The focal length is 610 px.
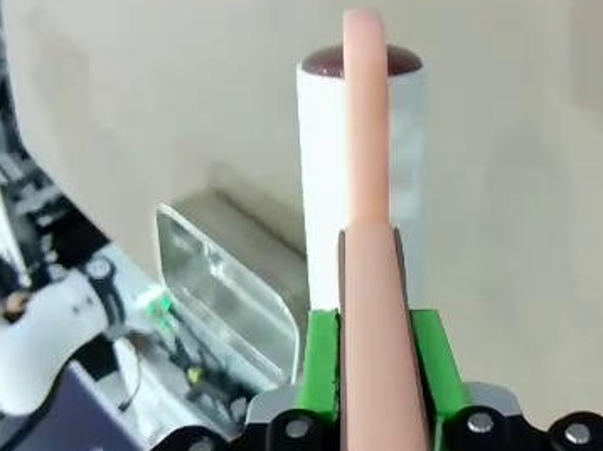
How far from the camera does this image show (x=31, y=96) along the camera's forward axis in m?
0.831

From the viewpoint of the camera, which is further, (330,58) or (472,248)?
(472,248)

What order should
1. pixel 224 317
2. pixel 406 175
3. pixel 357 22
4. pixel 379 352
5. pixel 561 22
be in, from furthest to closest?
pixel 224 317 → pixel 561 22 → pixel 406 175 → pixel 357 22 → pixel 379 352

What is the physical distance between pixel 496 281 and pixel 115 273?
74.3cm

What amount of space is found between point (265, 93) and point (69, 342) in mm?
654

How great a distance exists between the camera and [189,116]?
0.539 m

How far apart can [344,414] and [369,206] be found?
70mm

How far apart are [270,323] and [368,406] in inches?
18.67

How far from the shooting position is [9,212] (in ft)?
6.278

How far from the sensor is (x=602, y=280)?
0.314m

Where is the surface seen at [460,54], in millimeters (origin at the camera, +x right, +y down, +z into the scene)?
(85, -93, 315)

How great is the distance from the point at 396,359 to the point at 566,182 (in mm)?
221

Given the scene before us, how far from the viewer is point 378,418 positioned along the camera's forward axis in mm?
111

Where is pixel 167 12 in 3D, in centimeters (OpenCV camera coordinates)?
(-11.8, -18.0, 49.4)

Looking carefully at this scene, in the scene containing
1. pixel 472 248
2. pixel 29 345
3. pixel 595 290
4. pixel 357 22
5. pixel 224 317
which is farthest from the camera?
pixel 29 345

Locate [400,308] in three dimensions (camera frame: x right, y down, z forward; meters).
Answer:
(0.023, 0.020, 0.141)

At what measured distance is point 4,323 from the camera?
0.878 meters

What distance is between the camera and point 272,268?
478mm

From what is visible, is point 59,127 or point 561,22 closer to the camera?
point 561,22

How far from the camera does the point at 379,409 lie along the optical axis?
0.113 meters

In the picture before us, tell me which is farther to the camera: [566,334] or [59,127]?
[59,127]

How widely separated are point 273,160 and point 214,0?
133mm

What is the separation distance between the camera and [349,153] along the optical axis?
16.7 centimetres
